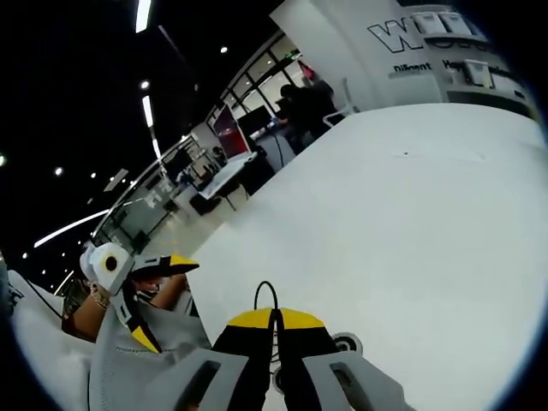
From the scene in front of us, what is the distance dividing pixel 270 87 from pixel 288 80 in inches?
21.28

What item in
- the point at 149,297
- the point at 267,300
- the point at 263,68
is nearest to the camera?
the point at 267,300

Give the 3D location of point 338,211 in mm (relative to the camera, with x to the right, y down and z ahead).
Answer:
(122, -14, 338)

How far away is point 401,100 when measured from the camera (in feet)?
3.766

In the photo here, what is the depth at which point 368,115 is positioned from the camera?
0.737m

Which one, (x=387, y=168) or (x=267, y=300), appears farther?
(x=387, y=168)

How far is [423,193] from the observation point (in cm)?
24.0

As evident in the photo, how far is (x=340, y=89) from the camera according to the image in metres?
1.635

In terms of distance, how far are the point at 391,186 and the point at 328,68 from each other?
2.144m

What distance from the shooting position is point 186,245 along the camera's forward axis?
286.5 cm

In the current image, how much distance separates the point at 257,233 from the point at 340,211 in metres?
0.208

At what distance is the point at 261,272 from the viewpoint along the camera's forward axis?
0.328 metres

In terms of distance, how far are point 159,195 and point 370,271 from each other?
18.483 ft

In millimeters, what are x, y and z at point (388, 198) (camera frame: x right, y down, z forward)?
(206, -39, 285)

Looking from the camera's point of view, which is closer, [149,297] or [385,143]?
[385,143]

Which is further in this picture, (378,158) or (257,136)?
(257,136)

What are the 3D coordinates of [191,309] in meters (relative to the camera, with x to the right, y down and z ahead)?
(-0.363, 0.388, 0.649)

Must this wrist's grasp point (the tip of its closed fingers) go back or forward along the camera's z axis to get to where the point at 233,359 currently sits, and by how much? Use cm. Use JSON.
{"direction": "back", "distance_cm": 7.6}

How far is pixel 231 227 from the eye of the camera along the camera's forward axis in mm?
558

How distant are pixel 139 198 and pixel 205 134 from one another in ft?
9.191

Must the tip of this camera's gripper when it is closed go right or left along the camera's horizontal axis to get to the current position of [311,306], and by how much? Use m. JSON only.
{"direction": "right", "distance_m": 0.044}

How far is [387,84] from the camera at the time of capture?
3.816 ft

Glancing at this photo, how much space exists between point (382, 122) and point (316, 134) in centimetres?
146.8

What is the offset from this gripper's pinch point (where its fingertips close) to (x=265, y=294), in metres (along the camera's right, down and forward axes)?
(-0.021, 0.062, 0.156)

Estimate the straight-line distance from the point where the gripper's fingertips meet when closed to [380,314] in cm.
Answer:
12.9

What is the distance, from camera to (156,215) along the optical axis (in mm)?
4518

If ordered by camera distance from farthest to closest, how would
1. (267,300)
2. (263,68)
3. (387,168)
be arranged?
(263,68)
(387,168)
(267,300)
